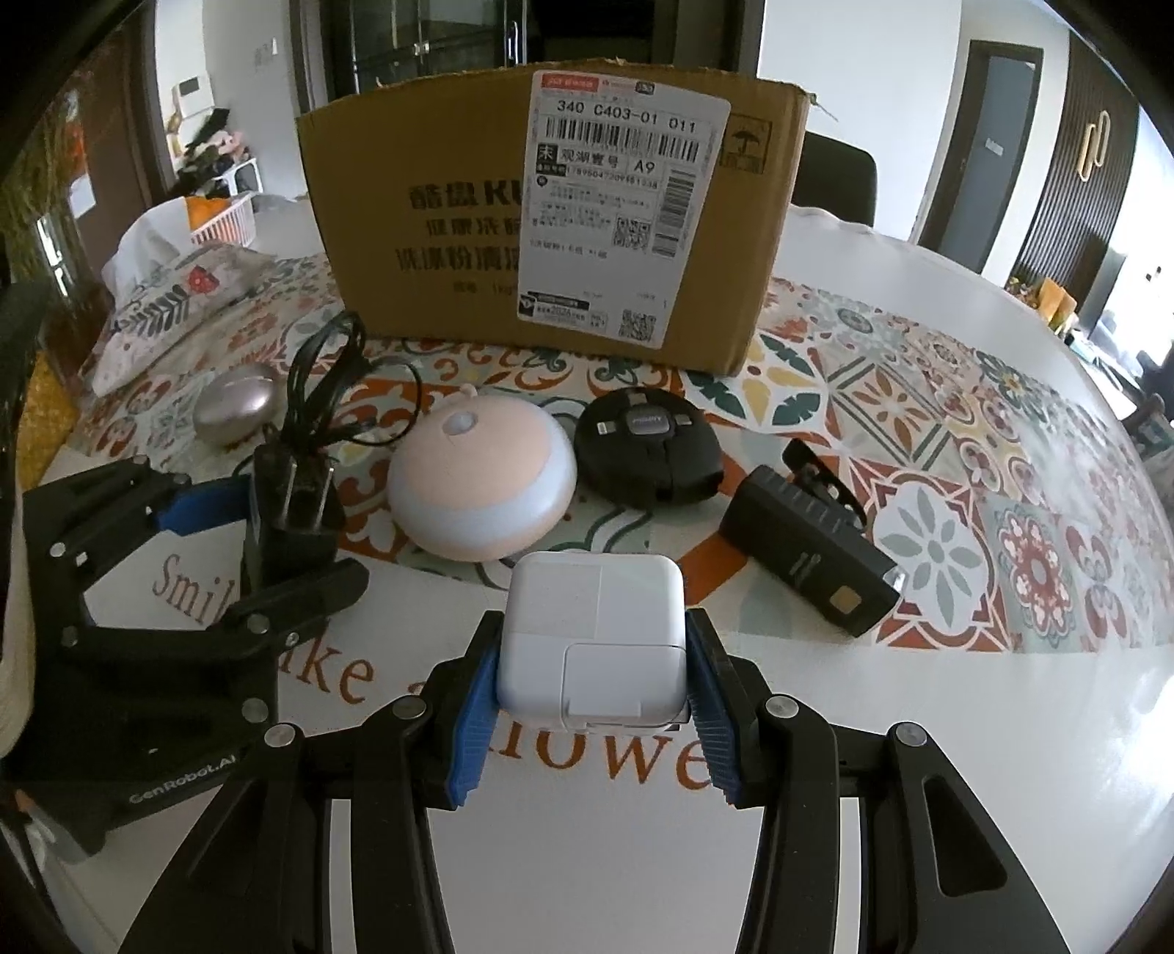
The black round gadget at column 646, row 448 is where the cardboard box at column 413, row 170 has to end up. Which way does it move, left or right? Answer: Right.
Looking from the black round gadget at column 646, row 448 in the image, is the cardboard box at column 413, row 170 up or down? Answer: Up.
Would the black round gadget at column 646, row 448 turn out too wide for fingers spreading to 3 cm? Answer: Yes.
